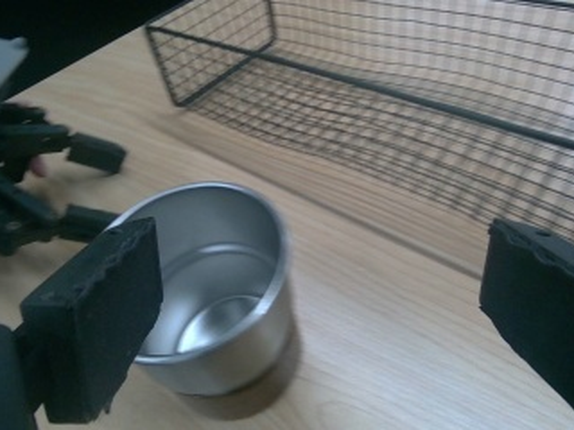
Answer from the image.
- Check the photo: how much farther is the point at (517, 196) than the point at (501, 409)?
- With the point at (501, 409) set to zero depth, the point at (517, 196) sits at 7.6 centimeters.
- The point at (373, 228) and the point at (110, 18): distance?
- The point at (373, 228) and the point at (110, 18) are 120.0 centimeters apart.
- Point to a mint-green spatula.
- This image doesn't seem to have a mint-green spatula in it.
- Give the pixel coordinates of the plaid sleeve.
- This image doesn't seem to have a plaid sleeve in it.
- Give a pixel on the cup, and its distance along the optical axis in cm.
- (212, 276), 20.6 centimeters
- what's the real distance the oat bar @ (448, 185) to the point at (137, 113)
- This image doesn't seem to have an oat bar in it.
